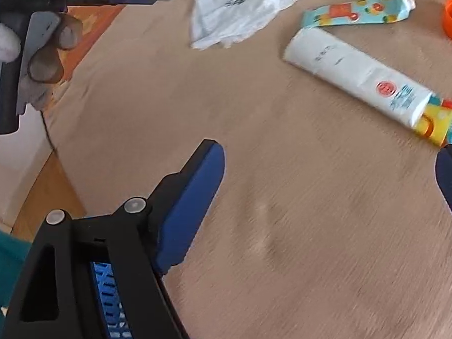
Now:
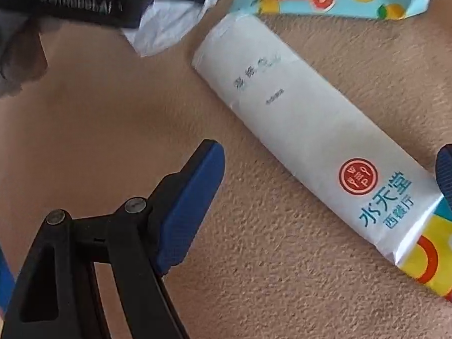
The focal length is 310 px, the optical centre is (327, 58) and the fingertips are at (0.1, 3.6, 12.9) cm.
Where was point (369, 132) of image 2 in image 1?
[388, 71]
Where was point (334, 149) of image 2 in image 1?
[372, 79]
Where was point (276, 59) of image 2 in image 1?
[336, 45]
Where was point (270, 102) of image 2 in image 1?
[336, 64]
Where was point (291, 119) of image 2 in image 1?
[349, 69]
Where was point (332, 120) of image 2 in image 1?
[369, 67]
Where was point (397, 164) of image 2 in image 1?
[403, 82]
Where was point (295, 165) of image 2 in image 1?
[354, 89]
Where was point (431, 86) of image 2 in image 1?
[415, 52]
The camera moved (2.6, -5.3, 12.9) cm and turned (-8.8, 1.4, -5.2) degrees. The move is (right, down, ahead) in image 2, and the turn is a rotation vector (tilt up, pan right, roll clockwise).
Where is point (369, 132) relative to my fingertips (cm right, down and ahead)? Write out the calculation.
Same point in image 1: (388, 71)
Lens distortion: small
Corrected for the turn = (388, 71) rotated by (8.8, -1.4, 5.2) degrees = (381, 29)
Parallax in y = 29 - 132 = -103 px
Pixels from centre = 29 - 58 = -29 px
Depth = (focal length * move down - pixels from centre * move ahead) / parallax = (310 * (-5.3) - (-29) * 12.9) / (-103) = (-1643 - (-374.1)) / (-103) = -1268.9 / (-103) = 12.3 cm
Right of the camera = (x - centre x) * depth / focal length = (369 - 327) * 12.3 / 310 = 1.7 cm
Down from the camera = (y - centre y) * depth / focal length = (132 - 58) * 12.3 / 310 = 2.9 cm
Offset = (right, down, depth) - fingertips = (1.7, 2.9, 12.3) - (0.1, 3.6, 12.9) = (1.6, -0.7, -0.6) cm
Between the fingers? yes
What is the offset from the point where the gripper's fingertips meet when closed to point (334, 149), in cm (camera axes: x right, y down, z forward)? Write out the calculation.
Same point in image 1: (372, 79)
Lens distortion: small
Corrected for the turn = (372, 79) rotated by (8.8, -1.4, 5.2) degrees = (364, 35)
Parallax in y = 35 - 149 = -114 px
Pixels from centre = 35 - 58 = -23 px
Depth = (focal length * move down - pixels from centre * move ahead) / parallax = (310 * (-5.3) - (-23) * 12.9) / (-114) = (-1643 - (-296.7)) / (-114) = -1346.3 / (-114) = 11.8 cm
Right of the camera = (x - centre x) * depth / focal length = (334 - 327) * 11.8 / 310 = 0.3 cm
Down from the camera = (y - centre y) * depth / focal length = (149 - 58) * 11.8 / 310 = 3.5 cm
Offset = (right, down, depth) - fingertips = (0.3, 3.5, 11.8) - (0.1, 3.6, 12.9) = (0.2, -0.1, -1.1) cm
Between the fingers? yes
